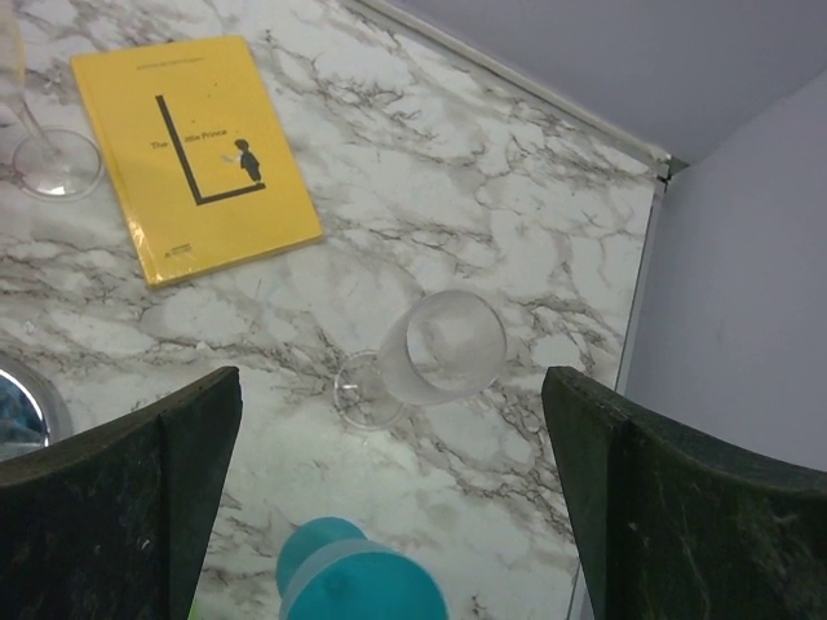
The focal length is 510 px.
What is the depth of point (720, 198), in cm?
55.8
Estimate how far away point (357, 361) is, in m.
0.45
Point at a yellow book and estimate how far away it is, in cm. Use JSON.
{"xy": [202, 167], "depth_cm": 43.5}
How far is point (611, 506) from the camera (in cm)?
10.1
